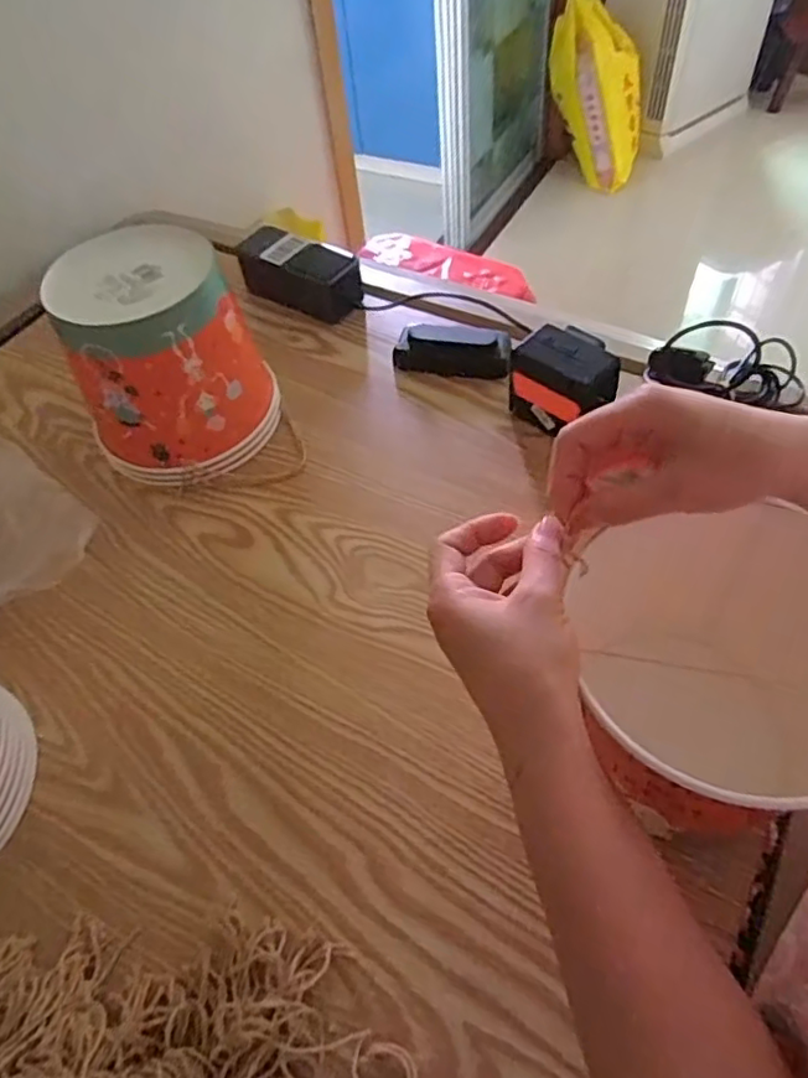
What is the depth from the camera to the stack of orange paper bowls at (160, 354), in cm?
56.8
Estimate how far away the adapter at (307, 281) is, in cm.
71.5
